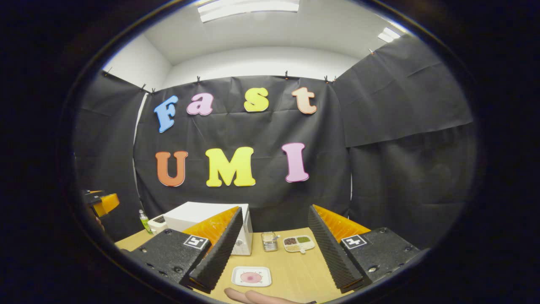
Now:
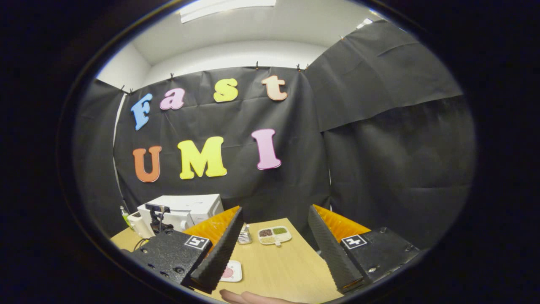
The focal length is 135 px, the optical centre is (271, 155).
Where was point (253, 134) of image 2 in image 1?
[283, 147]
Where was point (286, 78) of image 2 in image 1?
[315, 90]
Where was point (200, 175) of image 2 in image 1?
[228, 183]
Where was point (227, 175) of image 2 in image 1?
[255, 186]
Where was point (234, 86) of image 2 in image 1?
[265, 96]
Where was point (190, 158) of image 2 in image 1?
[218, 167]
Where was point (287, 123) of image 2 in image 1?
[316, 138]
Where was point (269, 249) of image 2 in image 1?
[294, 256]
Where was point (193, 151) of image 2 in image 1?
[222, 160]
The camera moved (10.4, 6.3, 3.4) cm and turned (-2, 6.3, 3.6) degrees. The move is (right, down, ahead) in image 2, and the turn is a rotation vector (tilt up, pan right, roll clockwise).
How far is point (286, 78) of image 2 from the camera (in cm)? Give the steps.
In image 1: (315, 90)
Lens distortion: too large to triangulate
Estimated depth ≈ 103.0 cm
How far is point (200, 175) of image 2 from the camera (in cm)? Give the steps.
In image 1: (228, 183)
Lens distortion: too large to triangulate
Estimated depth ≈ 82.5 cm
